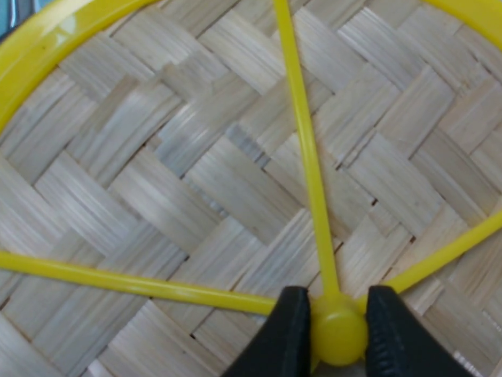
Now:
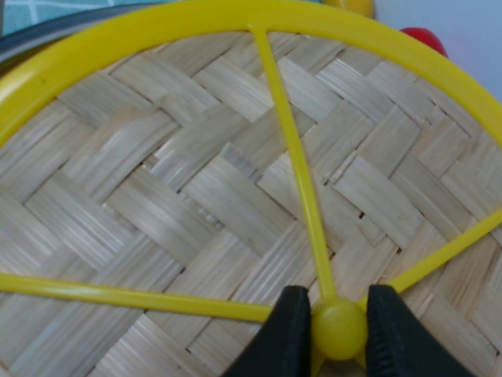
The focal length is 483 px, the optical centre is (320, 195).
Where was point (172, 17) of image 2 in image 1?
out of view
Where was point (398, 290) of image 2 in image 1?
moved
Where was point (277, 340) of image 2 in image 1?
on the gripper
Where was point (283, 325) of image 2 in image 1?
on the gripper
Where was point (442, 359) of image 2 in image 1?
on the gripper
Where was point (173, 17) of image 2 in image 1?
out of view
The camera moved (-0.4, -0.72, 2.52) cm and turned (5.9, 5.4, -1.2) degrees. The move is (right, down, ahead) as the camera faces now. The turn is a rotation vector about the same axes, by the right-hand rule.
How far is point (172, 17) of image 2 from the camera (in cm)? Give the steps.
In image 1: out of view, so can't triangulate
Estimated depth ≈ 13.4 cm
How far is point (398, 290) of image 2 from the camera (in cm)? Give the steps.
In image 1: it moved, so can't triangulate
Estimated depth ≈ 12.1 cm
